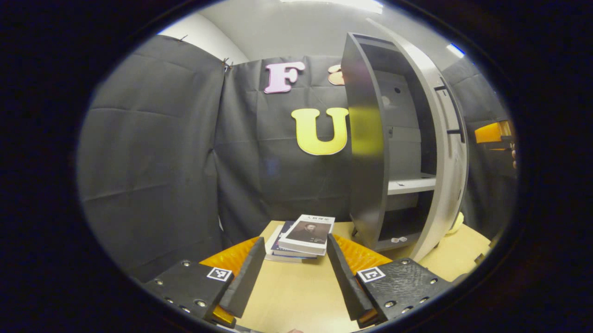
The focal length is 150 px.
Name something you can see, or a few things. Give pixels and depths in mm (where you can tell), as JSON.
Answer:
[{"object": "wooden table", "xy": [296, 296]}, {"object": "white shelf", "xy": [410, 185], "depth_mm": 368}, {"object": "tall grey cabinet", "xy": [366, 152], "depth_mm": 463}]

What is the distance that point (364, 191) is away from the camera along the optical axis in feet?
1.590

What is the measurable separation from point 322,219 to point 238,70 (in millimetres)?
1359

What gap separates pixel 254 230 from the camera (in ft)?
3.192

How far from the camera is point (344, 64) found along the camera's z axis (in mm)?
520

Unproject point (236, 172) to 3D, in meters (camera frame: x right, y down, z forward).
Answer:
(-0.385, 0.028, 0.916)

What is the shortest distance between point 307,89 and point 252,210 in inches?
40.12

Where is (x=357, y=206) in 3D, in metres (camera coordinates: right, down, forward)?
(0.266, 0.183, 0.575)

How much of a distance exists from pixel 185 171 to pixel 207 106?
20.28 inches

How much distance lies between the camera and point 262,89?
89.9 cm

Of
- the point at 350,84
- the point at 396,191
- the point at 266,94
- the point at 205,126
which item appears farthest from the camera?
the point at 266,94

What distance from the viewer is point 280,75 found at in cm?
89.7

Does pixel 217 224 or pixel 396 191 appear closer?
pixel 396 191

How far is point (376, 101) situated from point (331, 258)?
41.2 cm

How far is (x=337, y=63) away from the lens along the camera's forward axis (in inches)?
33.47

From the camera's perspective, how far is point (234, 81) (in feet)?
2.946

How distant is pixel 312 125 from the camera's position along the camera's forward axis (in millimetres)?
878

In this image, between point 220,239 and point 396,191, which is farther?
point 220,239
